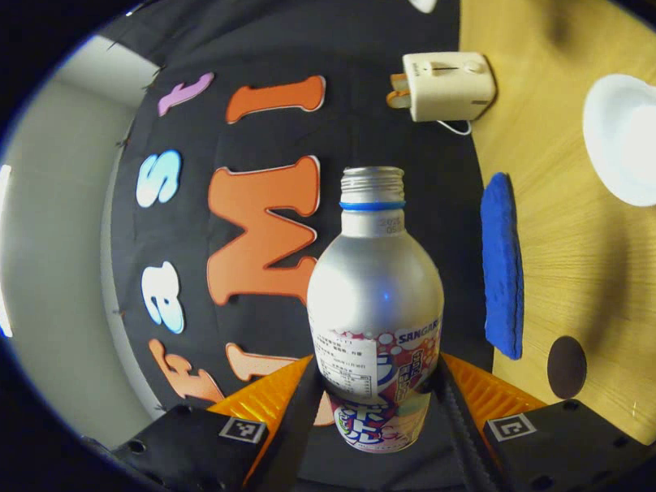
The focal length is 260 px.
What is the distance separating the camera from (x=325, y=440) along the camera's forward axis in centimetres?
58.7

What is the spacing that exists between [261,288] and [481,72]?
69.5 centimetres

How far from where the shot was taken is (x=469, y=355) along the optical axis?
49.2 centimetres

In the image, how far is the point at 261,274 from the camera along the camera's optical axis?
0.621 meters

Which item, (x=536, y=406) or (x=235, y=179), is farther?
(x=235, y=179)

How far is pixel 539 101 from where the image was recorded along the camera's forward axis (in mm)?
189

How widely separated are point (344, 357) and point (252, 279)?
0.568m

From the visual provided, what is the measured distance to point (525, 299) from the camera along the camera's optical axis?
327 millimetres

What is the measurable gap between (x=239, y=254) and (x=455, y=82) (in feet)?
2.074

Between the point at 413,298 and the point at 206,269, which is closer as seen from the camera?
the point at 413,298

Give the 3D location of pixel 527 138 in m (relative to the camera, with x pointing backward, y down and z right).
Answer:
(-0.257, -0.179, 0.274)

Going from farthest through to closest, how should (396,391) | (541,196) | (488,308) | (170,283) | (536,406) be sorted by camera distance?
(170,283), (488,308), (541,196), (396,391), (536,406)

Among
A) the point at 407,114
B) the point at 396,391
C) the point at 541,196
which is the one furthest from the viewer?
the point at 407,114

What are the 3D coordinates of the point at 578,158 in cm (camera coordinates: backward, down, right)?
(-15.2, -10.3, 24.2)

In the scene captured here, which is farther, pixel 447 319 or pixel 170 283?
pixel 170 283

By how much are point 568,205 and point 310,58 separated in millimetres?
856

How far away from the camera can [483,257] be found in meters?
0.502

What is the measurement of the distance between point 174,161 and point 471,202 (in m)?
0.906

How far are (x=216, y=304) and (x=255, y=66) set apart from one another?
0.905 meters

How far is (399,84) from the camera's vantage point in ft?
1.386

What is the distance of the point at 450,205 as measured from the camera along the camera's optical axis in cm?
52.7

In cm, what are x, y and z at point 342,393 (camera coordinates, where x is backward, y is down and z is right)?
(-10.5, 7.9, 0.4)

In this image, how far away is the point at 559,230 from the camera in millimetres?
216
